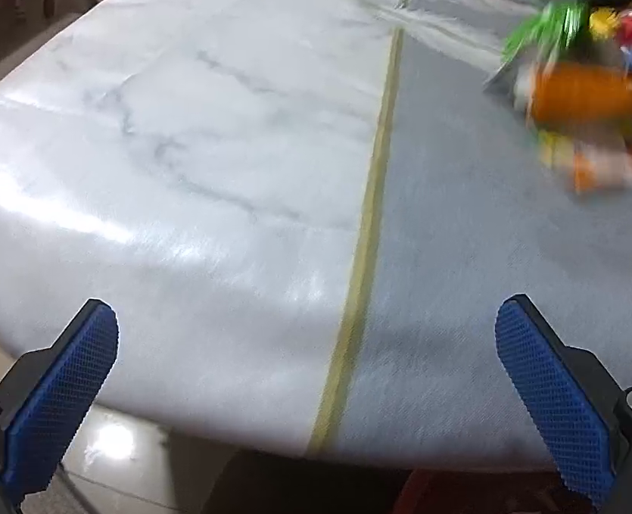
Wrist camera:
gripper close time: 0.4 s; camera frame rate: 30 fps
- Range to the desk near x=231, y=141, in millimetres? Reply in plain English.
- Approximately 196 mm.
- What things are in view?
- A table with a marbled white and grey covering, a yellowish stripe down it, some blurry colourful items at the top right, and two blue-padded gripper fingers.
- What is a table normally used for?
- Putting things on, eating or working
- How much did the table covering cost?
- I can't tell the table covering's price from the photo.
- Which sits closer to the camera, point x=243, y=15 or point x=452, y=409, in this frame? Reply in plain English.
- That's point x=452, y=409.
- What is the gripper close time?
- 0.4 s
